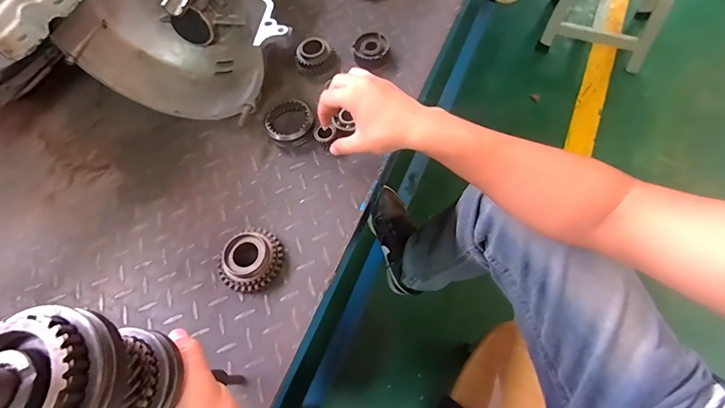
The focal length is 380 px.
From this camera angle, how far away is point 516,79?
4.668 ft

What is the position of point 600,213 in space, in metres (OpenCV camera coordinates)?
(0.230, 0.010, 0.365)

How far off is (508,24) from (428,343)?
3.800ft

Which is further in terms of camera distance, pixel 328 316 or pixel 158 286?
pixel 328 316

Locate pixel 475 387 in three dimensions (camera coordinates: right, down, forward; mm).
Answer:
(190, 309, 634)

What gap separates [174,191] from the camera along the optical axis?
0.516 metres

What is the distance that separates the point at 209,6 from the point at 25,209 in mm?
381

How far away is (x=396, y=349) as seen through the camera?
40.10 inches

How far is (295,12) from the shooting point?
0.638 m

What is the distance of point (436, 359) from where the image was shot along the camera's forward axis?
102.5 cm

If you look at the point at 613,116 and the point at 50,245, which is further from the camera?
the point at 613,116

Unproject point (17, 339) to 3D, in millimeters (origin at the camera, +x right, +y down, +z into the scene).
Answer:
(-170, 67, 186)

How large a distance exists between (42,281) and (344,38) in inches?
21.25

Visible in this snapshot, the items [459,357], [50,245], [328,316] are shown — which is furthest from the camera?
[459,357]

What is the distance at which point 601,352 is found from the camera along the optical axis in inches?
17.13

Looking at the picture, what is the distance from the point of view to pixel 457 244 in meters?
0.579

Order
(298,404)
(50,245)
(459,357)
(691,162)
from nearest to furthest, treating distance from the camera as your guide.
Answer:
1. (50,245)
2. (298,404)
3. (459,357)
4. (691,162)

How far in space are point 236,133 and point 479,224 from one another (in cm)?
36.5

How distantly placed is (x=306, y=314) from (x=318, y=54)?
0.380 metres

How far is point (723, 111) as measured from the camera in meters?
1.235

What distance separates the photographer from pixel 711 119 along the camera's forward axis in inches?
49.15

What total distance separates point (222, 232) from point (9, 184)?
13.30 inches

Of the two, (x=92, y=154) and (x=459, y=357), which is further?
(x=459, y=357)
